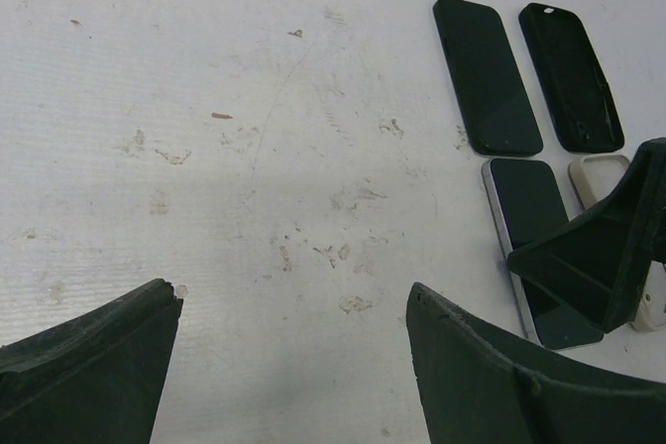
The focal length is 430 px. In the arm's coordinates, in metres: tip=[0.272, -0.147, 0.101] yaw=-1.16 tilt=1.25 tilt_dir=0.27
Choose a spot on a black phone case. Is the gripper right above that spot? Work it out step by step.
Black phone case: at (575, 86)
Going straight down, the gripper lands at: (231, 324)
Error right in the image ≈ 0.306 m
Error up in the image ≈ 0.234 m
Image right, in the arm's axes = (cos(yaw), sin(yaw)) = (cos(-1.16), sin(-1.16)) = (0.399, -0.917)
Image up, in the arm's axes = (-sin(yaw), cos(yaw)) = (0.917, 0.399)
Move = error right * image right + error up * image up = 0.306 * (0.399, -0.917) + 0.234 * (0.917, 0.399) = (0.337, -0.187) m
New position = tip + move = (0.272, -0.147) + (0.337, -0.187) = (0.609, -0.334) m
Distance to move = sqrt(0.337^2 + (-0.187)^2) = 0.385 m
Lined up (within 0.02 m)? 0.385 >= 0.02, so no
